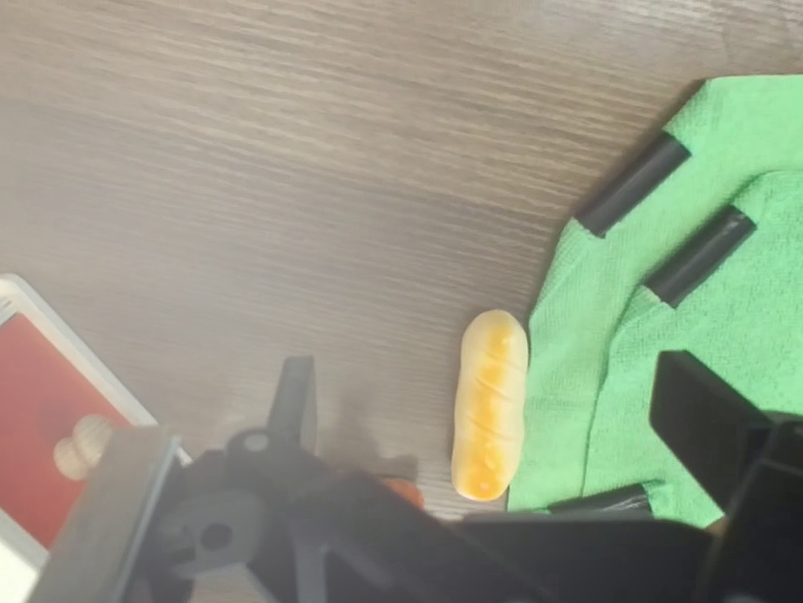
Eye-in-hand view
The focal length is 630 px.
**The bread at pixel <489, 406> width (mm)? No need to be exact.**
The true width of the bread at pixel <489, 406> is 33 millimetres.

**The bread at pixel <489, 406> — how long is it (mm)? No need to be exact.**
Taking its longest dimension, the bread at pixel <489, 406> measures about 96 millimetres.

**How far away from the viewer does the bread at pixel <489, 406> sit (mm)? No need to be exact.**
The bread at pixel <489, 406> is at a depth of 293 millimetres.

